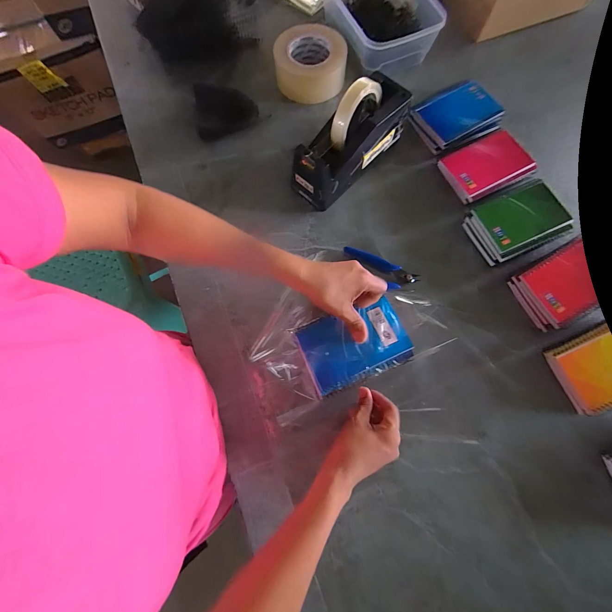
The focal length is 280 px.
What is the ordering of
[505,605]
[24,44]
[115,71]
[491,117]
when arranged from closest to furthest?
[505,605] → [491,117] → [115,71] → [24,44]

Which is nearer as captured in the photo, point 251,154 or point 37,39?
point 251,154

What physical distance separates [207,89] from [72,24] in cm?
107.5

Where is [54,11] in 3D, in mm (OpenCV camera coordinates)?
(-913, -1067, 1026)

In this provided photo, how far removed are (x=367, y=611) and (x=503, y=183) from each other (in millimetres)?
638

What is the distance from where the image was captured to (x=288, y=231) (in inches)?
18.48

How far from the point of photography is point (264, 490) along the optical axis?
0.375 meters

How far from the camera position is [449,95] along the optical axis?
51.5 cm

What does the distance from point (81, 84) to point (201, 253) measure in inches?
60.61

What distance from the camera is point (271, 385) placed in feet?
1.331

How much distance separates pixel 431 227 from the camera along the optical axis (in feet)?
1.554

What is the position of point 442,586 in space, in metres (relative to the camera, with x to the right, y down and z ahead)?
(0.164, 0.338, 0.341)

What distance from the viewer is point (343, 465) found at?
0.986ft

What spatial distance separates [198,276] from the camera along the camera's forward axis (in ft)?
1.484

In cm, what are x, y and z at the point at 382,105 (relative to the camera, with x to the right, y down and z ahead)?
(11.6, -30.3, 42.7)

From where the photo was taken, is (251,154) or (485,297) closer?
(485,297)

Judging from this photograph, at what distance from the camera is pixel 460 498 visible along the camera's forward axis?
366mm

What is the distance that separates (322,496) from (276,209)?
415 mm

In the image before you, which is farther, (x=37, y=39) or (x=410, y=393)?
(x=37, y=39)

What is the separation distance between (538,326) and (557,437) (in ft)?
0.499

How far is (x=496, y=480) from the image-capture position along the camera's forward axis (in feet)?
1.200

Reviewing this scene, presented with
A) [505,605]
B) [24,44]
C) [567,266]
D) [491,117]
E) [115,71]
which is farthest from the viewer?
[24,44]

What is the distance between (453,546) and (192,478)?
1.095ft
